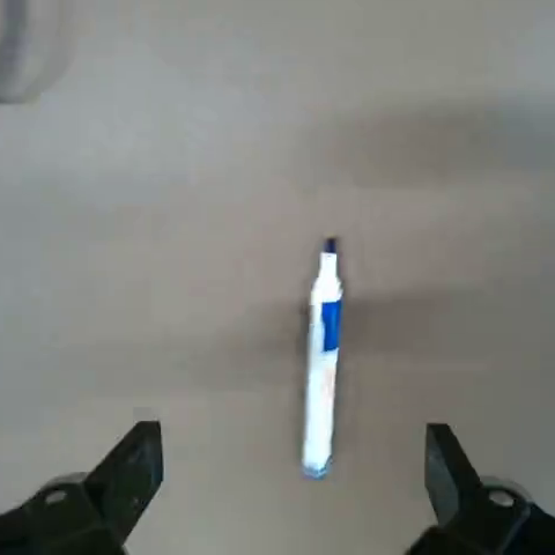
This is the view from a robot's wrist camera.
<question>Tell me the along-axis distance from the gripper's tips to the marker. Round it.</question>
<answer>8 cm</answer>
